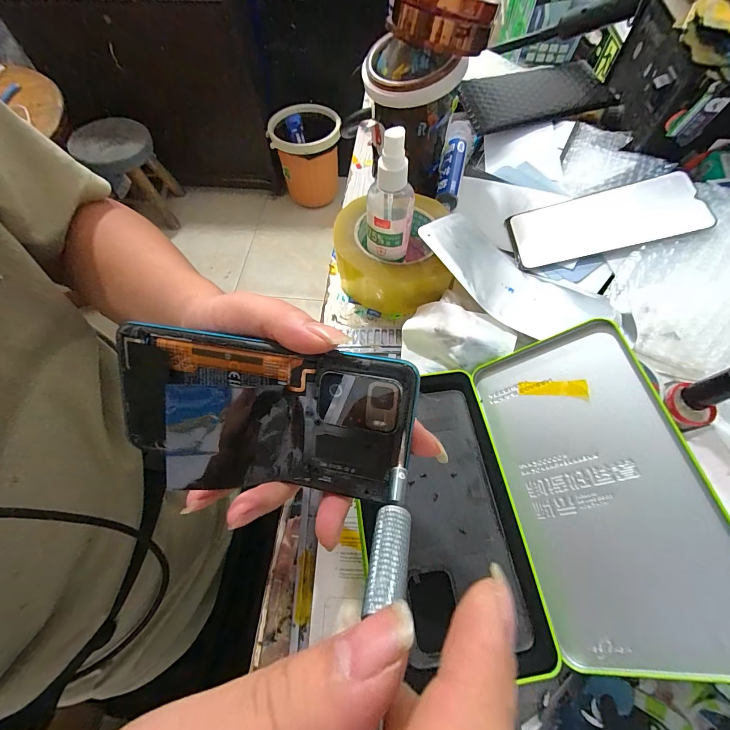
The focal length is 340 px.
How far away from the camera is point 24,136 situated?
23.8 cm

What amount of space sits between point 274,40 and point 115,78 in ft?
2.03

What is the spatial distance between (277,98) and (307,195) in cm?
33.2

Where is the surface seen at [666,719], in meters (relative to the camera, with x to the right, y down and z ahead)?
(0.166, 0.195, 0.186)

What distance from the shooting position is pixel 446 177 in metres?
0.37

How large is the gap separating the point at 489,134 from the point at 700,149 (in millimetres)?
211

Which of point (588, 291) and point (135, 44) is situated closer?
point (588, 291)

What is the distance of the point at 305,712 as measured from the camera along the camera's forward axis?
0.07 meters

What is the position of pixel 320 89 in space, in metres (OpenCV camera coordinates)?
(-0.159, -0.985, 1.227)

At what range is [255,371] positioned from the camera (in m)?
0.17

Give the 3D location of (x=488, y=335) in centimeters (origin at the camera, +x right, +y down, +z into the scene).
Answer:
(10.1, -2.4, 27.8)

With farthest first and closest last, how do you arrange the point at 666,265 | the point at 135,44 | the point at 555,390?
the point at 135,44 > the point at 666,265 > the point at 555,390

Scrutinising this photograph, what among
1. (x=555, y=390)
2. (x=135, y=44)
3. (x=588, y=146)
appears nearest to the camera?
(x=555, y=390)

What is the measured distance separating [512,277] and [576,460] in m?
0.18

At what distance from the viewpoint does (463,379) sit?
0.27m

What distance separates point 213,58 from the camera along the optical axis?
118.6 cm

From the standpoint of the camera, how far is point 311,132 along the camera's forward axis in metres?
1.41

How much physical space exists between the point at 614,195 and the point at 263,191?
1.50 m

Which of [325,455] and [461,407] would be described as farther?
[461,407]

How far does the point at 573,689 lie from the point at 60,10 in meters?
1.90

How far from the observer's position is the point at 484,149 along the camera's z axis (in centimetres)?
42.1

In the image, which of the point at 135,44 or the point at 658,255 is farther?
the point at 135,44

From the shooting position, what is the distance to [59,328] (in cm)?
28.1
